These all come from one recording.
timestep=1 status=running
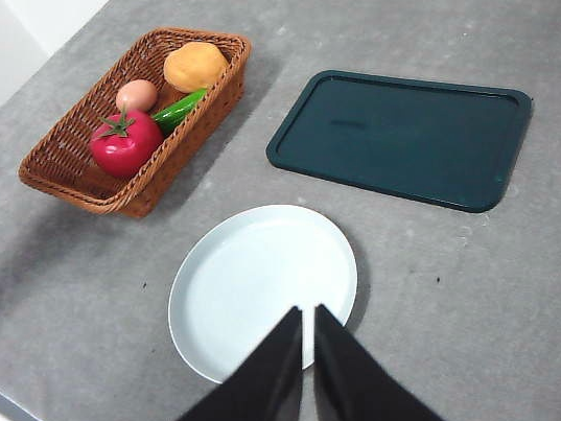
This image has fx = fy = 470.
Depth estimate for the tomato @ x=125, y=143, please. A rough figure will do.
The depth is 55 cm.
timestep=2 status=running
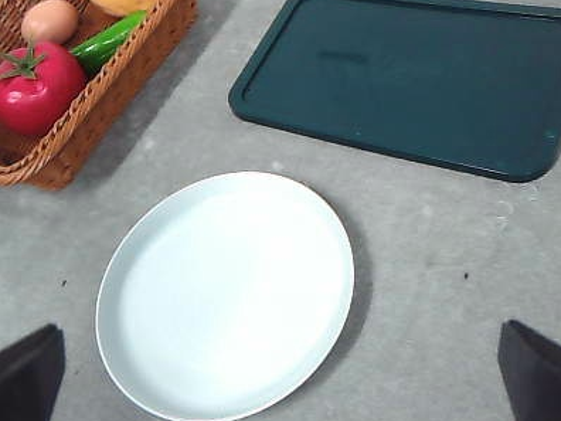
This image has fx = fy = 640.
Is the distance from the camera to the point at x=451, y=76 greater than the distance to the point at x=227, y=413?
Yep
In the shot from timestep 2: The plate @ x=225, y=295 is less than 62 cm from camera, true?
Yep
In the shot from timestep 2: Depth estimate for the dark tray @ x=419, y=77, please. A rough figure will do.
51 cm or so.
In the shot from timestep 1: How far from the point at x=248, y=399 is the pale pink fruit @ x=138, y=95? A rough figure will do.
Close to 61 cm.
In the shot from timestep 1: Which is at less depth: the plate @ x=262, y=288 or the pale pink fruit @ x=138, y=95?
The plate, I think.
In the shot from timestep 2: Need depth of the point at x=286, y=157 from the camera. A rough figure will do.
Maybe 51 cm.
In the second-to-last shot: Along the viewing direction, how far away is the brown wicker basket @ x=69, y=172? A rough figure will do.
Somewhere near 63 cm.
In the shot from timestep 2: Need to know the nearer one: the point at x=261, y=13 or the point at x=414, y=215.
Pretty sure it's the point at x=414, y=215.
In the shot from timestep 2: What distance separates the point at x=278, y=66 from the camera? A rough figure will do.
56 cm from the camera.
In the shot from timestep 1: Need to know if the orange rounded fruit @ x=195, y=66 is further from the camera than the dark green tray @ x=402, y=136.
Yep
